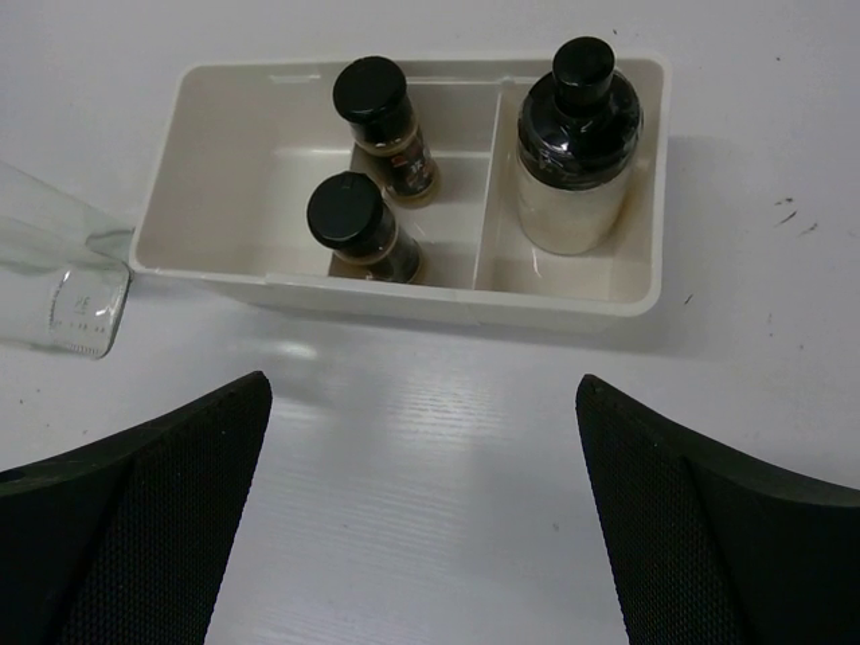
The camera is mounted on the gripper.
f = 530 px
Operator: how far forward along the tool axis is the tray near (403, 298) relative to the finger tips
Answer in cm. Reply in plain English.
Robot: Depth-wise, along the approach, the tray near (403, 298) lies in front of the fingers by 10.4 centimeters.
Operator: What's the approach distance from the fingertips to the white jar near (578, 175)? Answer in cm. Reply in plain English.
Robot: The along-axis distance from the fingertips to the white jar near (578, 175) works out to 13.1 centimeters.
Operator: The tray near (403, 298) — left of the gripper or not?
Robot: yes
Operator: quick check: the white jar near (578, 175) left or right of the tool tip
Reply in plain English.
Robot: The white jar near (578, 175) is positioned to the gripper's right.
